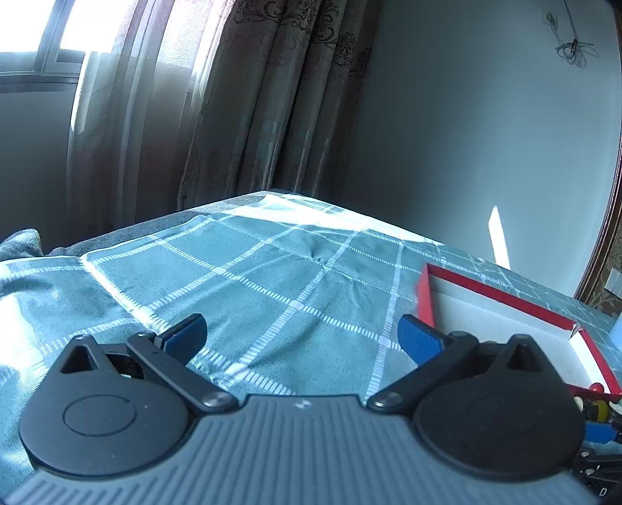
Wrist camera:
Compared to the surface at (x=194, y=87), how much farther from the lens is the surface at (x=444, y=123)?
Approximately 0.411 m.
If you measured straight from the surface at (x=444, y=123) to the surface at (x=194, y=87) with a ruler, what would you get?
I get 0.994 m.
what depth is the surface at (x=123, y=361) at
It's 0.080 m away.
please estimate depth for the surface at (x=222, y=462)
Its depth is about 0.041 m.
Could you tell me how far apart the surface at (x=222, y=462) and the surface at (x=123, y=361) really are?
It comes to 0.061 m.
What distance is the surface at (x=325, y=157) from the camera at?
I'd say 1.238 m.
Check: the surface at (x=368, y=180) nearer than 2 m to camera?
Yes
